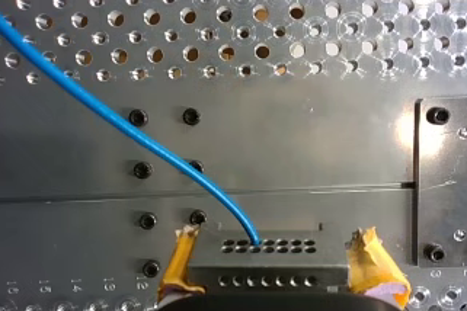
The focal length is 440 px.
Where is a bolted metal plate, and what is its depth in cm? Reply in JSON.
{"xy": [461, 135], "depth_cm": 25.0}
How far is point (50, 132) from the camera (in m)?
0.253
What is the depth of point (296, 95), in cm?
25.0
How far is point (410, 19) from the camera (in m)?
0.243
